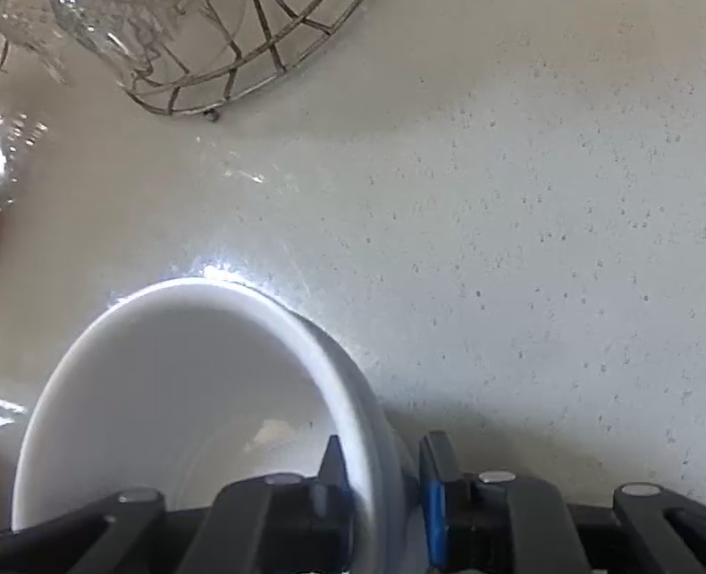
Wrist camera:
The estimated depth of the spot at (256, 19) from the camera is 27.9 cm.
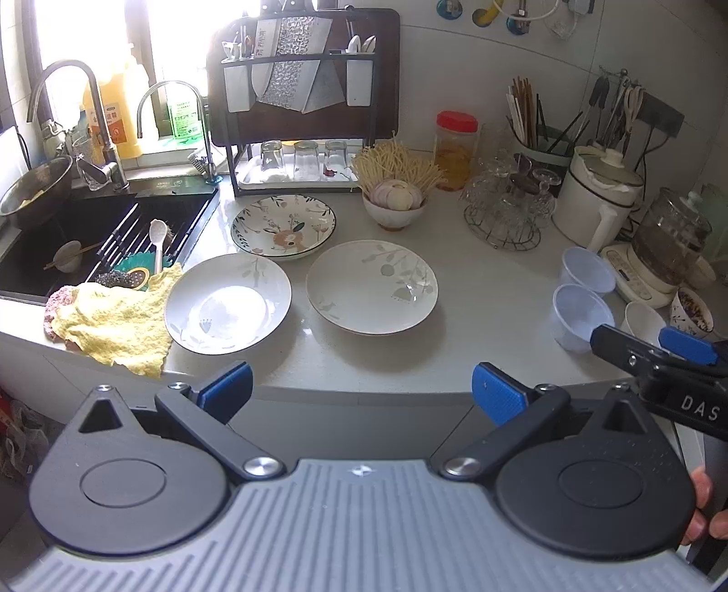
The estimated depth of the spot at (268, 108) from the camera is 61.8 cm.
